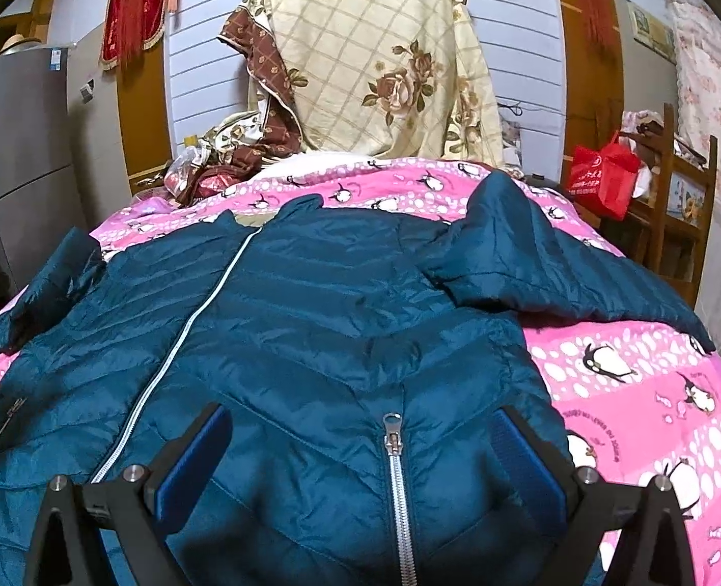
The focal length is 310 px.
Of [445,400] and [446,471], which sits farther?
[445,400]

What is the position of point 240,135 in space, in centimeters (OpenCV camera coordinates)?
(-44.2, -59.5, 99.3)

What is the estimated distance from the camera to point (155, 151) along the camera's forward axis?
1165 millimetres

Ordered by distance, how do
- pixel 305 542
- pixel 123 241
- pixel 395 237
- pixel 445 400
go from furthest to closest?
pixel 123 241 → pixel 395 237 → pixel 445 400 → pixel 305 542

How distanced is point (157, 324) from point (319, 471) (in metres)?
0.22

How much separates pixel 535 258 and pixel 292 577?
0.996ft

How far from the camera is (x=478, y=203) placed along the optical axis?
311 mm

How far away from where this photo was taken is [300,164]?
0.73 meters

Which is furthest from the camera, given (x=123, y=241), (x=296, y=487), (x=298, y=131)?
(x=298, y=131)

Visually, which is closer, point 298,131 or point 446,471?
point 446,471

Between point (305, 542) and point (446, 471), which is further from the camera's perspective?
point (446, 471)

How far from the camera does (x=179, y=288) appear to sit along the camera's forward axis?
12.55 inches

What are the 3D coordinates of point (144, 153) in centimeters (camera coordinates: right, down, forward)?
(-106.5, -72.3, 116.7)

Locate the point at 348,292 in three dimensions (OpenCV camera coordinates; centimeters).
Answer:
(-1.2, -0.1, 29.6)

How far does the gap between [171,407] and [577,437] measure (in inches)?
10.70

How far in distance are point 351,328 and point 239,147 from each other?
1.01 metres

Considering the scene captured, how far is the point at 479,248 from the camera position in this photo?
0.27m

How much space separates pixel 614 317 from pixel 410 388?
23.6cm

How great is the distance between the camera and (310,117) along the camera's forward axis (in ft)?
3.29

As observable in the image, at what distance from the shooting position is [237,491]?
0.12 m

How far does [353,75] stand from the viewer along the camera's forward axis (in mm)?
918

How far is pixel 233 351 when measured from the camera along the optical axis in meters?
0.21

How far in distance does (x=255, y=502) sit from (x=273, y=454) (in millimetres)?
29
